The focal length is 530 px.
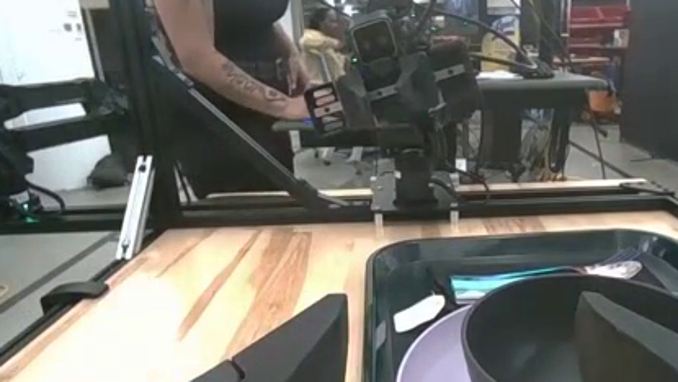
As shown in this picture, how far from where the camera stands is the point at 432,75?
1.888 ft

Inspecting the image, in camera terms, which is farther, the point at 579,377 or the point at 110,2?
the point at 110,2

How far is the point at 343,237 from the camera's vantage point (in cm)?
71.4

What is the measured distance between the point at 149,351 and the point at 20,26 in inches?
138.43

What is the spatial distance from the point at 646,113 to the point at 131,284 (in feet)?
12.946

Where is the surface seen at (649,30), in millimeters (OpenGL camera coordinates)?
(2179, 1138, -3548)

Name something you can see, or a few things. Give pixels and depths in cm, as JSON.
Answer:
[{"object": "table", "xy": [196, 309], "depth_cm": 54.7}, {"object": "bowl", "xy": [539, 358], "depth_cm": 33.8}]

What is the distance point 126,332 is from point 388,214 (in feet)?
1.216

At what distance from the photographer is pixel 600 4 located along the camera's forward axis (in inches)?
156.10

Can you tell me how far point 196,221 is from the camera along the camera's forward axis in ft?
2.626

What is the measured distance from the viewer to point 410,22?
2.062ft

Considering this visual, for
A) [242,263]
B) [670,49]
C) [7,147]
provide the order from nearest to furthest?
[242,263] < [7,147] < [670,49]

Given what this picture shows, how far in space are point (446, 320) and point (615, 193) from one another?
0.523 meters

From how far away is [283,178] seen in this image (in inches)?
29.96

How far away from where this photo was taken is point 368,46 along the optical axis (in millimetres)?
594

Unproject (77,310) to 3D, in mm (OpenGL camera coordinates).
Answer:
(-259, -121, -566)

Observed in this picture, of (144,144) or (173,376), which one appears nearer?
(173,376)

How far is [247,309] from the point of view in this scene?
0.537 m
